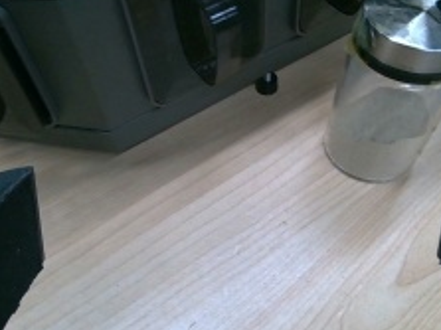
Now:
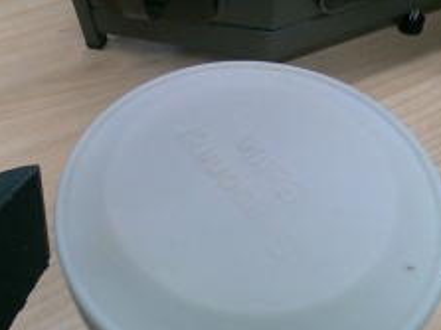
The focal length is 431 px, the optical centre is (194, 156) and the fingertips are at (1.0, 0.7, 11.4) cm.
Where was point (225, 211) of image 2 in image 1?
out of view
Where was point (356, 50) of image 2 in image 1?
[213, 119]
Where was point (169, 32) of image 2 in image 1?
[19, 133]
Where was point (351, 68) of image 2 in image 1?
[205, 142]
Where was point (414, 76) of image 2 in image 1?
[265, 145]
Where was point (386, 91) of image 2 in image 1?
[236, 167]
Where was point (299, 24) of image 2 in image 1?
[137, 119]
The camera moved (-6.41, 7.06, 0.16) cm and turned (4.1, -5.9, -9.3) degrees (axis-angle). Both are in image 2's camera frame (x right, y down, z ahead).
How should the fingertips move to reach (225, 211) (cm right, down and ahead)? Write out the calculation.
Same point in image 1: out of view, so can't triangulate
Depth by eye ≈ 7.3 cm
Right of the camera = (x - centre x) * depth / focal length = (225 - 194) * 7.3 / 431 = 0.5 cm
Down from the camera = (y - centre y) * depth / focal length = (211 - 156) * 7.3 / 431 = 0.9 cm
Offset = (right, down, depth) - fingertips = (0.5, 0.9, 7.3) - (1.0, 0.7, 11.4) = (-0.5, 0.2, -4.1) cm
Between the fingers? maybe
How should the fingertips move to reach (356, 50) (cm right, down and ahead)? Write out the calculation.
Same point in image 1: (213, 119)
Lens distortion: small
Corrected for the turn = (213, 119) rotated by (-4.1, 5.9, 9.3) degrees = (261, 157)
Shift in y = 157 - 50 = 107 px
Pixels from centre = 157 - 156 = 1 px
Depth = (focal length * move down - pixels from centre * move ahead) / shift = (431 * 7.06 - 1 * 0.16) / 107 = (3042.86 - 0.16) / 107 = 3042.7 / 107 = 28.4 cm
Right of the camera ≈ 10.8 cm
Down from the camera ≈ -7.1 cm
Offset = (right, down, depth) - fingertips = (10.8, -7.1, 28.4) - (1.0, 0.7, 11.4) = (9.8, -7.8, 17.0) cm
Between the fingers? no
